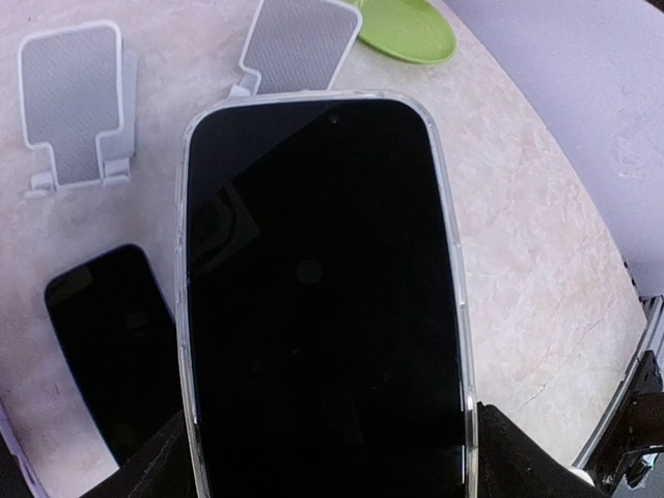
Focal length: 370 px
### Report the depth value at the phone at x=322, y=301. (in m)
approx. 0.087 m

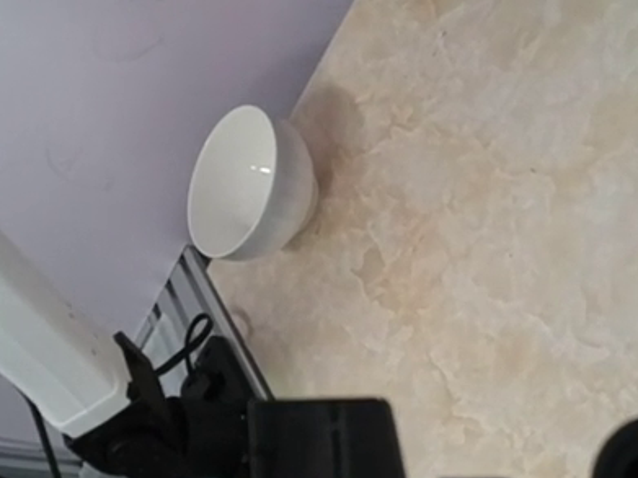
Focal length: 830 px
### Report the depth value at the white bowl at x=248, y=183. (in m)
approx. 0.655 m

